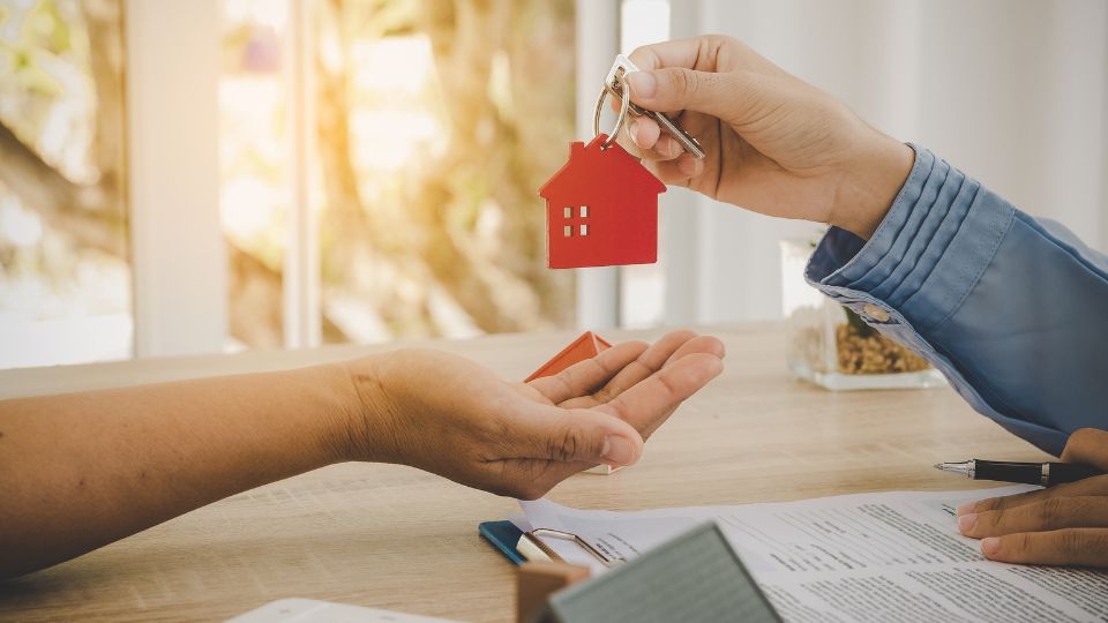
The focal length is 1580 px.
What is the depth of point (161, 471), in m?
0.608
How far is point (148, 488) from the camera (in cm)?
60.5
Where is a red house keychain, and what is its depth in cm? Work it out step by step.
Pixel: (606, 194)
Endpoints: (588, 265), (634, 67)
Apparent size = √((634 - 588)² + (265 - 67)²) = 203 px
True size ≈ 9.2 cm
Depth = focal length × true size / apparent size = 1580 × 9.2 / 203 = 71.6 cm
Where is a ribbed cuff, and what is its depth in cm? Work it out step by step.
Pixel: (916, 247)
Endpoints: (831, 295), (997, 201)
Apparent size = √((997 - 831)² + (295 - 201)²) = 191 px
True size ≈ 9.1 cm
Depth = focal length × true size / apparent size = 1580 × 9.1 / 191 = 75.3 cm
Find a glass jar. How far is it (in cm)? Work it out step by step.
Pixel: (840, 337)
Endpoints: (781, 286), (934, 387)
Apparent size = √((934 - 781)² + (387 - 286)²) = 183 px
True size ≈ 10.4 cm
Depth = focal length × true size / apparent size = 1580 × 10.4 / 183 = 89.8 cm
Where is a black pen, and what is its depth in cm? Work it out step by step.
Pixel: (1020, 471)
Endpoints: (935, 467), (1102, 474)
Apparent size = √((1102 - 935)² + (474 - 467)²) = 167 px
True size ≈ 7.2 cm
Depth = focal length × true size / apparent size = 1580 × 7.2 / 167 = 68.1 cm
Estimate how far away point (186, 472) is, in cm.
61.3
